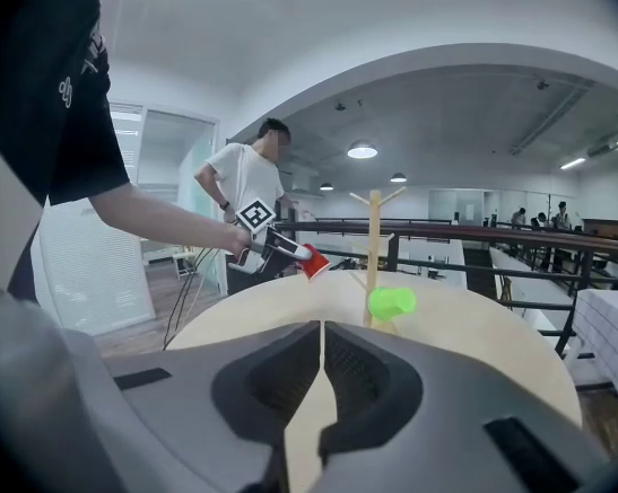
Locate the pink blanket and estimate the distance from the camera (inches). no pink blanket visible
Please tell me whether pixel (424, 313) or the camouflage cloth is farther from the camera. not in the image
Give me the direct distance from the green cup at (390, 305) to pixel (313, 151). about 211.2 inches
